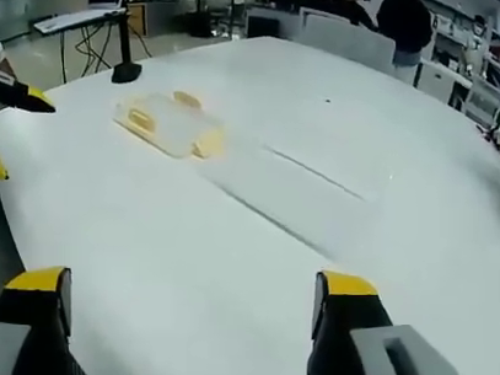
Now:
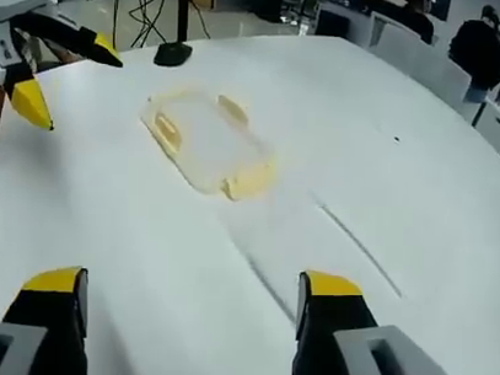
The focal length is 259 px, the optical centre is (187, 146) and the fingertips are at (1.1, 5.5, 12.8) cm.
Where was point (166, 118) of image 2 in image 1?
[138, 111]
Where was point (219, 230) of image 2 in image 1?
[197, 178]
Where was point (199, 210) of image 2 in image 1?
[177, 169]
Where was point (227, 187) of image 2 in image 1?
[198, 150]
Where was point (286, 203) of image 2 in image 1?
[246, 154]
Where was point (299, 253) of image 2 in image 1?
[266, 183]
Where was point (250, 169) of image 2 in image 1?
[210, 137]
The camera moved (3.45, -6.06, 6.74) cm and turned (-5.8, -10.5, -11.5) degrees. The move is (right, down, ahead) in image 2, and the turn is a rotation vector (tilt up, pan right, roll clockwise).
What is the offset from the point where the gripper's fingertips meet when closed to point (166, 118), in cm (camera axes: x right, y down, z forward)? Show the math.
In image 1: (138, 111)
Lens distortion: small
With the camera's turn undone = (138, 111) rotated by (5.8, 10.5, 11.5) degrees = (196, 80)
Shift in y = 80 - 118 = -38 px
Pixels from centre = 80 - 146 = -66 px
Depth = (focal length · move down - pixels from centre · move ahead) / shift = (259 · (-6.06) - (-66) · 6.74) / (-38) = (-1569.54 - (-444.84)) / (-38) = -1124.7 / (-38) = 29.6 cm
Right of the camera = (x - centre x) · depth / focal length = (166 - 187) · 29.6 / 259 = -2.4 cm
Down from the camera = (y - centre y) · depth / focal length = (118 - 146) · 29.6 / 259 = -3.2 cm
Offset = (right, down, depth) - fingertips = (-2.4, -3.2, 29.6) - (1.1, 5.5, 12.8) = (-3.5, -8.7, 16.8) cm
Between the fingers? no
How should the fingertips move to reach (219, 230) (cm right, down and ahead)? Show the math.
In image 1: (197, 178)
Lens distortion: small
With the camera's turn undone = (197, 178) rotated by (5.8, 10.5, 11.5) degrees = (241, 158)
Shift in y = 158 - 230 = -72 px
Pixels from centre = 158 - 146 = 12 px
Depth = (focal length · move down - pixels from centre · move ahead) / shift = (259 · (-6.06) - 12 · 6.74) / (-72) = (-1569.54 - 80.88) / (-72) = -1650.42 / (-72) = 22.9 cm
Right of the camera ≈ 2.9 cm
Down from the camera ≈ 7.8 cm
Offset = (right, down, depth) - fingertips = (2.9, 7.8, 22.9) - (1.1, 5.5, 12.8) = (1.8, 2.3, 10.1) cm
Between the fingers? no
